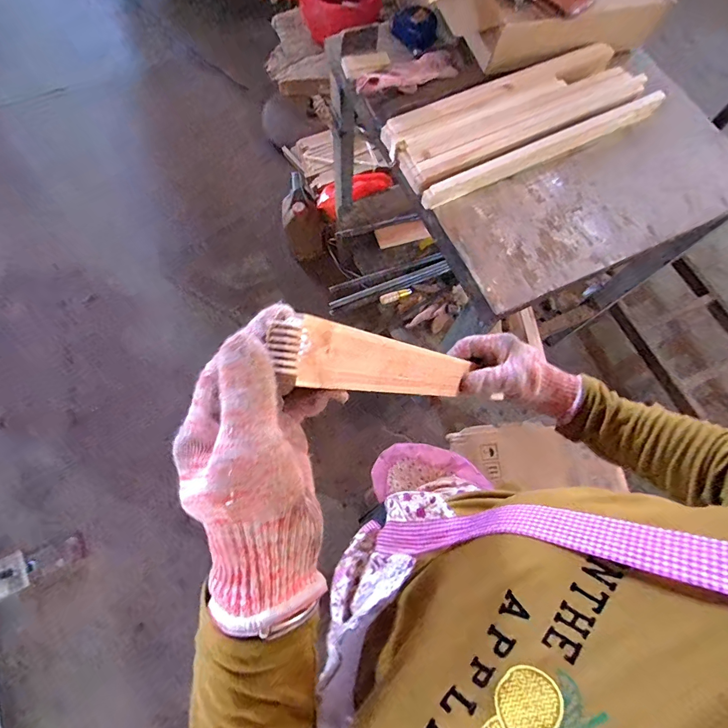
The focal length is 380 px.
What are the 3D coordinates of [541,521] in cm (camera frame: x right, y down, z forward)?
(9.6, 8.5, 20.9)

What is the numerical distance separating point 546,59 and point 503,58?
80 mm

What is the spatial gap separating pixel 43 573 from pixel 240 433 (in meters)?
1.519

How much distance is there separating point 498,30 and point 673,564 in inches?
35.32

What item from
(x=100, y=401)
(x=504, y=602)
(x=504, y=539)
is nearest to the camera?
(x=504, y=602)

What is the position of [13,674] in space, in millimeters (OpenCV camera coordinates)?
(-989, 877, 1091)

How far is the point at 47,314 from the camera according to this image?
1.446 metres

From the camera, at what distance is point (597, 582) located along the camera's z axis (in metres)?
0.176

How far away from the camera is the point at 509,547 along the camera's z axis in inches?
8.12

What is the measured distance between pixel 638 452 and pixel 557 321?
0.917 metres

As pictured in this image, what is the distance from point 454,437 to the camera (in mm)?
935

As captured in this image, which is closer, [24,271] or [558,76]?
[558,76]

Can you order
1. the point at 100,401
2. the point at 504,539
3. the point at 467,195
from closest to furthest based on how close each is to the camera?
the point at 504,539 → the point at 467,195 → the point at 100,401

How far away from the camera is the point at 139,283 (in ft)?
5.010

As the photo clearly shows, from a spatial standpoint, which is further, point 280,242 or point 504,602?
point 280,242

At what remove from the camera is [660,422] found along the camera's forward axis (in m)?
0.369

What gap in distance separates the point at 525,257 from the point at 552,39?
0.419 meters

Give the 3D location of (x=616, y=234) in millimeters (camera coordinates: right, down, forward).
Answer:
(439, -226, 667)

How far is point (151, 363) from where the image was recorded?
1528 millimetres

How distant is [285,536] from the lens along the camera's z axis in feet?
0.612

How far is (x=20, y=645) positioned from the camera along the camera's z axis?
1121 mm

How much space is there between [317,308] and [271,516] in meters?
1.493

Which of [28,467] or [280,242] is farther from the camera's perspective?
[280,242]
